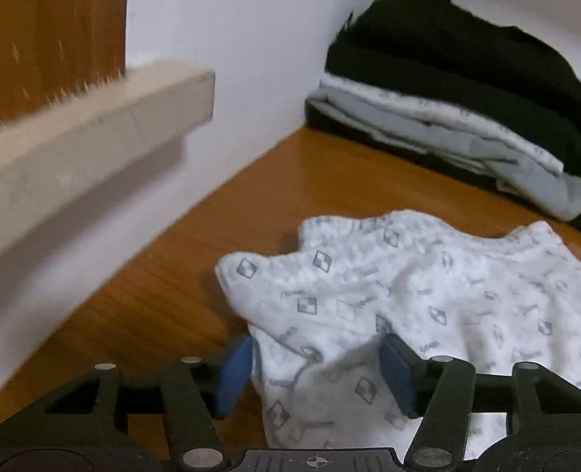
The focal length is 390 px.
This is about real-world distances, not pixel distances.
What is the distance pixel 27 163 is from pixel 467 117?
0.42 m

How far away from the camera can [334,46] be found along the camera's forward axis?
43.1cm

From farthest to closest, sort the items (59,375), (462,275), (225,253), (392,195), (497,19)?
(497,19), (392,195), (225,253), (462,275), (59,375)

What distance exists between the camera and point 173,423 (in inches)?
2.75

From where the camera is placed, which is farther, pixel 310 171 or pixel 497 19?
pixel 497 19

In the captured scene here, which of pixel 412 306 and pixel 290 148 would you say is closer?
pixel 412 306

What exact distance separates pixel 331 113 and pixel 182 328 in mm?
308

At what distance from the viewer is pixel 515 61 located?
356 mm

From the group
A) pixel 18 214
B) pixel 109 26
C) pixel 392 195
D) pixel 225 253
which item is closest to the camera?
pixel 18 214

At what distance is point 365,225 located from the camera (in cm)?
22.4

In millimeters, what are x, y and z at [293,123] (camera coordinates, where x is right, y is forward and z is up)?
(2, 414, 122)

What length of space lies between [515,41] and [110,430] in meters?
0.54

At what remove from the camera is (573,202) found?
351mm

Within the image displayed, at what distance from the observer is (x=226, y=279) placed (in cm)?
17.7

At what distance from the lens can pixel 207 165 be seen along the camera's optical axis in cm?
28.4

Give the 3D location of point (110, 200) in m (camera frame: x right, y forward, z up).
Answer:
(-0.098, 0.197, 0.019)

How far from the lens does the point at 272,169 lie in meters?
0.34

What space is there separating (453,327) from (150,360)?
14.5 cm

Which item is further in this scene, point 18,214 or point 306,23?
point 306,23

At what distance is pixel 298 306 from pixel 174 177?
13.3cm

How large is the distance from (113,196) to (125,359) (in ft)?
0.28

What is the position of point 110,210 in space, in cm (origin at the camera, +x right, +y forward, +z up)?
(-9.9, 19.9, 1.4)

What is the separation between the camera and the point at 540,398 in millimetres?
72
